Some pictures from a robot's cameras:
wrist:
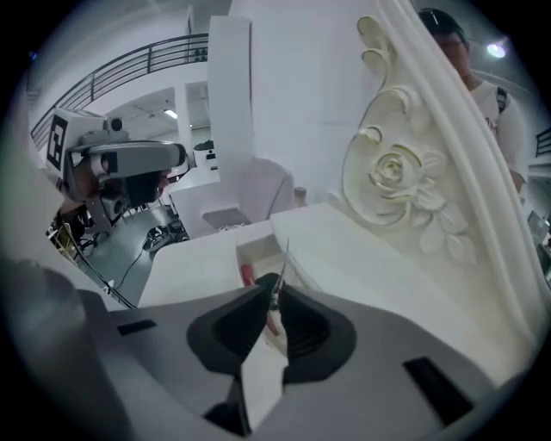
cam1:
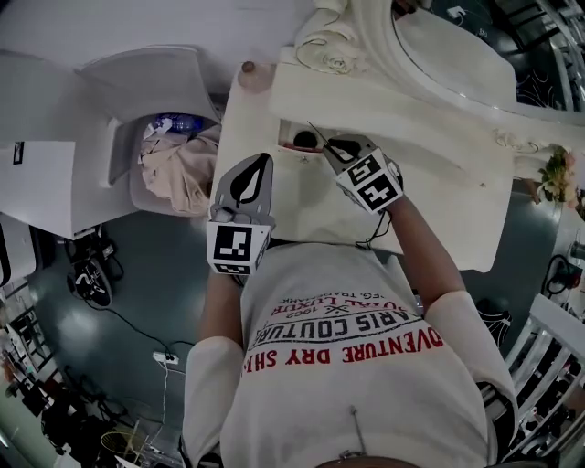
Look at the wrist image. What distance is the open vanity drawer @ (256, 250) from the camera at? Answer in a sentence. I'd estimate 8.5 inches.
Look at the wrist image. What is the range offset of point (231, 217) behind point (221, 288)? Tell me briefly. Just about 27.7 inches.
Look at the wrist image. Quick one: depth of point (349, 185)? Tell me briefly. Roughly 7.5 inches from the viewpoint.
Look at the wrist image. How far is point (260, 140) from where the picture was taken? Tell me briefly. 24.7 inches, roughly.
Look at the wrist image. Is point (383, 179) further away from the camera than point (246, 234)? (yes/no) no
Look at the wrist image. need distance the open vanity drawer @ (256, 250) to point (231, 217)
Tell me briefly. About 29.8 inches, straight-line.
